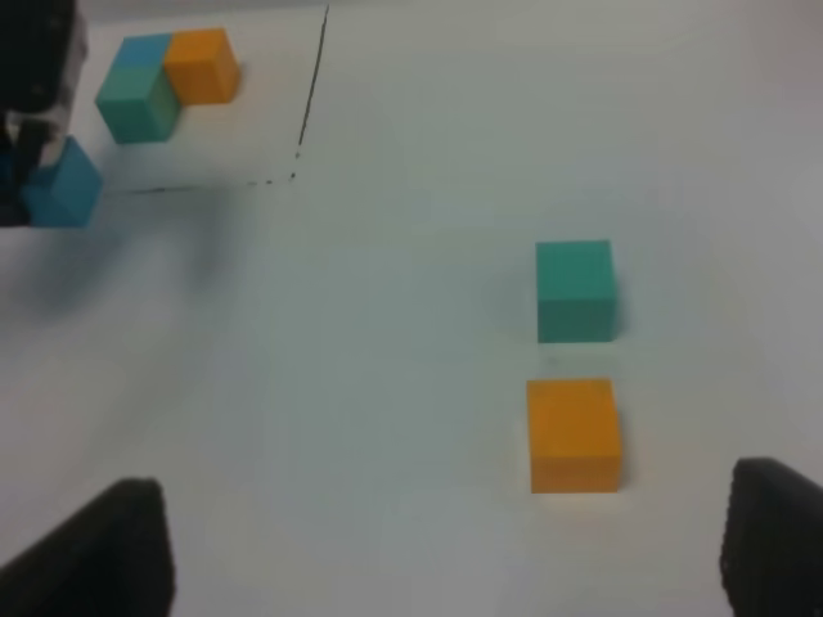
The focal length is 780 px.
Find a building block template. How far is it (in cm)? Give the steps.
Position in the image: (156, 79)
Edge pixels: (97, 106), (179, 103)
Size in pixels = sqrt((179 - 97)^2 + (106 - 103)^2) = 82 px
Actual size ≈ 5.6 cm
Depth = focal length * actual size / size in pixels = 780 * 5.6 / 82 = 53.3 cm
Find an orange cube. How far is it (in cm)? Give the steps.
Position in the image: (574, 435)
Edge pixels: (573, 380), (577, 493)
Size in pixels = sqrt((577 - 573)^2 + (493 - 380)^2) = 113 px
Actual size ≈ 5.2 cm
Depth = focal length * actual size / size in pixels = 780 * 5.2 / 113 = 35.9 cm
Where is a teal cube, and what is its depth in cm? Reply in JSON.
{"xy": [576, 292], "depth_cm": 39.2}
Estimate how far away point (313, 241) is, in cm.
48.3
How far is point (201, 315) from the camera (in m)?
0.46
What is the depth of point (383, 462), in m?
0.39
